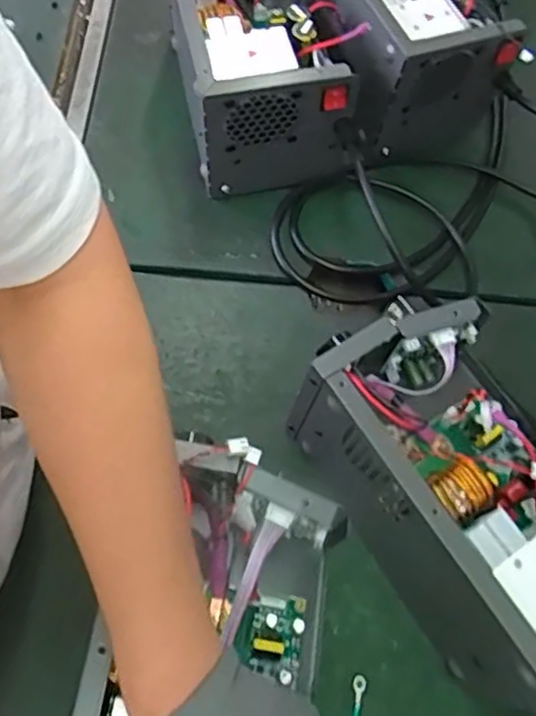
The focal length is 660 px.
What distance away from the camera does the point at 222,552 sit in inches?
19.15

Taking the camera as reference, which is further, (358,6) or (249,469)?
(358,6)

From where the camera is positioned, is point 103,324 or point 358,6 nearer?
point 103,324

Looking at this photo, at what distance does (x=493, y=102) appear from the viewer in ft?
2.420

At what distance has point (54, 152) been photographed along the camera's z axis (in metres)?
0.265

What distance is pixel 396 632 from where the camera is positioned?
0.562 m

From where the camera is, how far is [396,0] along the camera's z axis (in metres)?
0.645

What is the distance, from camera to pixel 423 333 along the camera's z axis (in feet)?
1.623

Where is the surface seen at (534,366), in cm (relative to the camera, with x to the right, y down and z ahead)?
(27.4, 0.5, 70.2)

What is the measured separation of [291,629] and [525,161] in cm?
61.2

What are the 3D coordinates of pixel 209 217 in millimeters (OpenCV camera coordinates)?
(-63, -151, 694)

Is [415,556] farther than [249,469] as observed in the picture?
Yes

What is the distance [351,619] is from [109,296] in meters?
0.379

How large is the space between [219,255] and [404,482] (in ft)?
1.075

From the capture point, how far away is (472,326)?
1.700 ft

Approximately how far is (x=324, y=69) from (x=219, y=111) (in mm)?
103

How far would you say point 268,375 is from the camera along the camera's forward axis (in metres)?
0.630

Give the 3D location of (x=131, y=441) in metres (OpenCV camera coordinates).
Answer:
(-0.065, 0.038, 0.315)

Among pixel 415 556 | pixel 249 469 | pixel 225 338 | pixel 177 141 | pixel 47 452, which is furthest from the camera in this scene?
pixel 177 141

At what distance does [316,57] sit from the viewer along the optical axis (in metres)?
0.601

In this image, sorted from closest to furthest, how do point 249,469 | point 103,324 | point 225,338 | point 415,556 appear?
1. point 103,324
2. point 249,469
3. point 415,556
4. point 225,338

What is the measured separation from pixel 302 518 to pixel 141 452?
164mm
